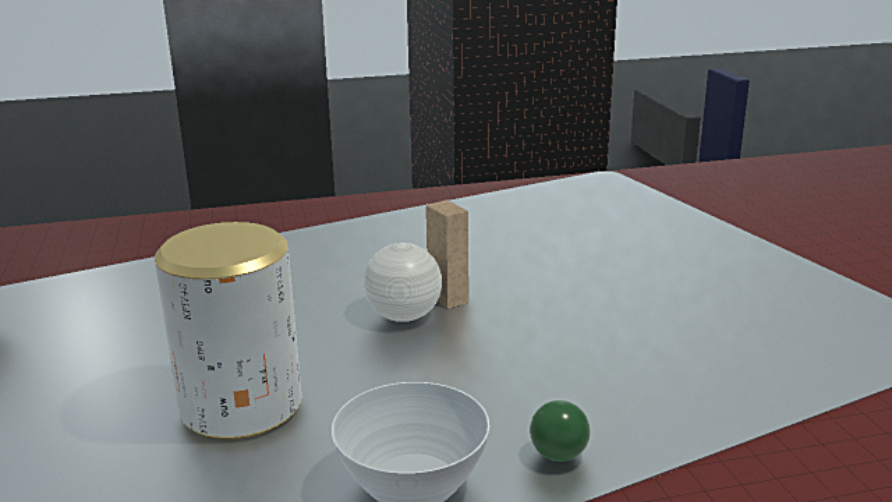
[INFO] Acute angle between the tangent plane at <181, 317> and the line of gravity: 0°
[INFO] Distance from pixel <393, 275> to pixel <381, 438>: 14.8 centimeters
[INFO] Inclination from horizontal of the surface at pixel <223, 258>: 0°
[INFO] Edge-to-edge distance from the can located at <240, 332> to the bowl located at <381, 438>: 5.3 centimeters
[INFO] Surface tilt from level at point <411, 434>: 58°
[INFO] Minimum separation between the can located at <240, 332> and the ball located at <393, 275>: 8.5 centimeters
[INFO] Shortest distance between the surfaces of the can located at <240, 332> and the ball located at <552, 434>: 14.3 centimeters
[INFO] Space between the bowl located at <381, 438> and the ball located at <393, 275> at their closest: 12.3 centimeters
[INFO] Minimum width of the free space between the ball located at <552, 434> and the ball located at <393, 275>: 14.8 centimeters
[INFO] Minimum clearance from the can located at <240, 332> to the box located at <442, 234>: 14.3 centimeters
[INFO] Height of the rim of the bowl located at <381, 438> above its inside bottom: 3.6 centimeters
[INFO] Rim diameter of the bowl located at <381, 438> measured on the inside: 8.0 centimeters
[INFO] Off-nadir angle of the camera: 66°
